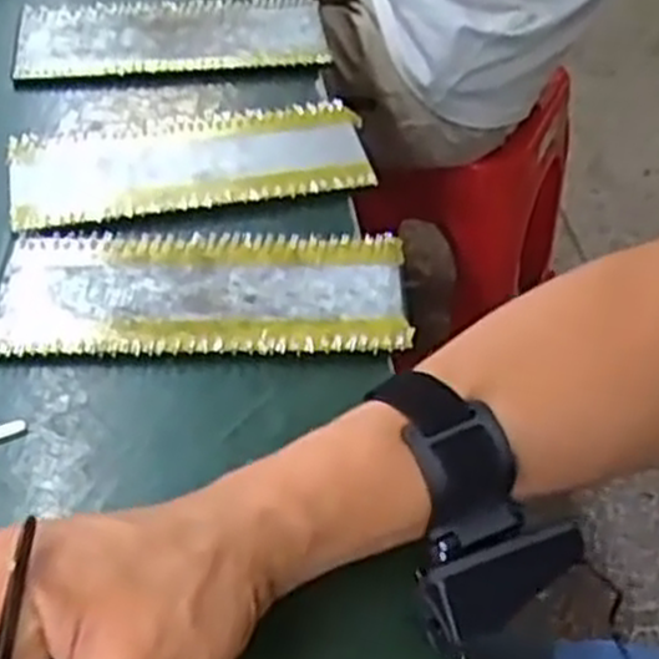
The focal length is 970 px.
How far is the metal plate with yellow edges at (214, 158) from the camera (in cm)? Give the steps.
Endpoints: (9, 187), (363, 146)
Physical span ~ 20.6 cm
Span in pixels = sqrt((363 - 9)**2 + (187 - 146)**2) = 356 px
Depth = focal length * physical span / span in pixels = 970 * 20.6 / 356 = 56.1 cm
